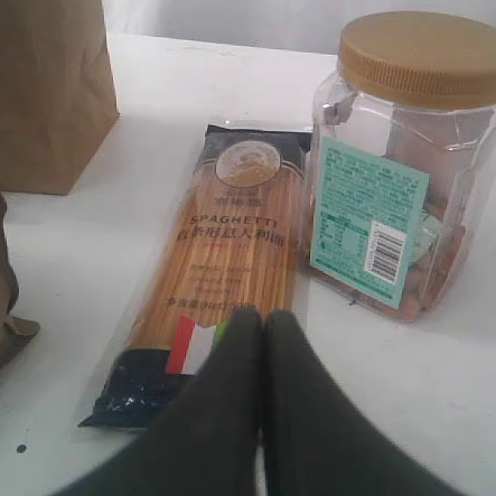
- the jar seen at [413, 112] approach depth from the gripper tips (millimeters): 168
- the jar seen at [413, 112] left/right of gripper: right
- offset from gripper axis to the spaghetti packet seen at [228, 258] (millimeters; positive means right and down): -19, +82
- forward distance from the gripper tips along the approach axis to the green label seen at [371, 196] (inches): 7
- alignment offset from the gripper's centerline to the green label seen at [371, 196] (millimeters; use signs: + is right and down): +63, +33
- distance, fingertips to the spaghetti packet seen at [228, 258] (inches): 9
